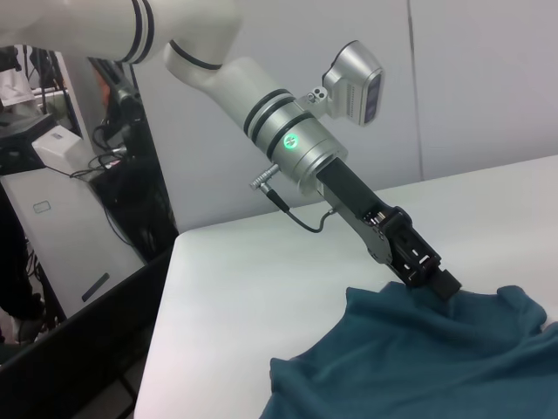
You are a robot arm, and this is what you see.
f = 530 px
the surface at column 275, row 232 or the surface at column 441, row 276 nearer to camera
Return JSON.
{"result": "surface at column 441, row 276"}
How far does the camera sit from the surface at column 459, row 225? Answer in cm. Return JSON.
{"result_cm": 66.7}
I need the actual distance from the surface at column 384, row 236 to the surface at column 102, row 228, not the on-screen one. Answer in cm. Return JSON.
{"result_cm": 163.5}
Is the surface at column 125, row 132 further away from the camera than the surface at column 384, row 236? Return JSON.
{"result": true}
How far is the surface at column 102, row 228 from me, looking through this camera? Answer in cm. Return JSON.
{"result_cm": 193.5}
The surface at column 176, row 277 — depth? Answer in cm. Return JSON.
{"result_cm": 69.2}
